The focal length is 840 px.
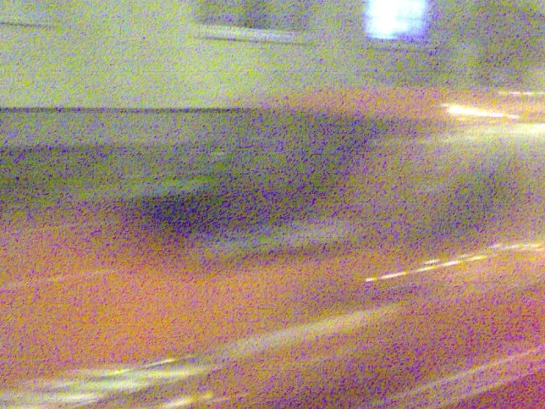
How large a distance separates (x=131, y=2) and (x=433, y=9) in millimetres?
4898

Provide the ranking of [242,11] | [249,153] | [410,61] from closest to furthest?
1. [249,153]
2. [242,11]
3. [410,61]

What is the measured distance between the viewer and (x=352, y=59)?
1520 centimetres

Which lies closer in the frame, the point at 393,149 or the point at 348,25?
the point at 393,149

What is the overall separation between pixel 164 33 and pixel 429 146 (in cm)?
1058

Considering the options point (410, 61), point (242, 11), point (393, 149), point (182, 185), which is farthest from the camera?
point (410, 61)

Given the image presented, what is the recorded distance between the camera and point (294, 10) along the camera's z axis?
14941 mm

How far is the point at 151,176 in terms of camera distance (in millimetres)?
3430

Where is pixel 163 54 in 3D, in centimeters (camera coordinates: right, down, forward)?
(-168, -224, 1286)

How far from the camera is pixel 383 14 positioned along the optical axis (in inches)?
524

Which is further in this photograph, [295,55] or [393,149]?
[295,55]

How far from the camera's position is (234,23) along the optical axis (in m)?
13.8

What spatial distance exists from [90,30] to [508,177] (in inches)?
385

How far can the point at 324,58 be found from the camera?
1480 centimetres

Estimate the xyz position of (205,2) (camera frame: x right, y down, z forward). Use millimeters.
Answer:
(-1118, -3238, 13709)

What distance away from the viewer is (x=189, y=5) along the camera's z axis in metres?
13.0

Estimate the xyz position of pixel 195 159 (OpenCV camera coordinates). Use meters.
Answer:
(-0.31, -0.18, 3.43)

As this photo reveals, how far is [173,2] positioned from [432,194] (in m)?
9.04

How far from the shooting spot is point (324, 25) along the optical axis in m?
14.7

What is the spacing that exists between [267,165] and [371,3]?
501 inches

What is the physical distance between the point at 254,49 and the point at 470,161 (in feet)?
36.8

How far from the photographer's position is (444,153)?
109 inches

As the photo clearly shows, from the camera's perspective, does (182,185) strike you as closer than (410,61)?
Yes
